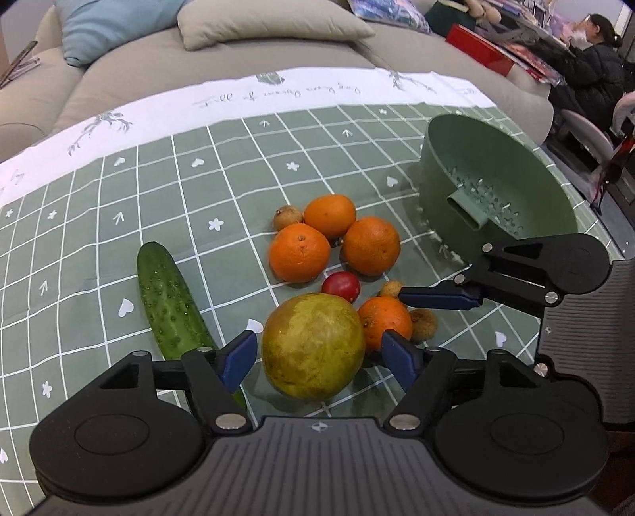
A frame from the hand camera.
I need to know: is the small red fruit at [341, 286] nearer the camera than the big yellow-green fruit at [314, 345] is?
No

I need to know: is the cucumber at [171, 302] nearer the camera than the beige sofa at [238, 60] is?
Yes

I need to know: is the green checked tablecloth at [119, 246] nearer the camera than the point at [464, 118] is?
Yes

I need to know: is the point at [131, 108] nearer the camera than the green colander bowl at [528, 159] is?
No

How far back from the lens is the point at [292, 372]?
14.9 centimetres

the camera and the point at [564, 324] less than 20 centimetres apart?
Yes

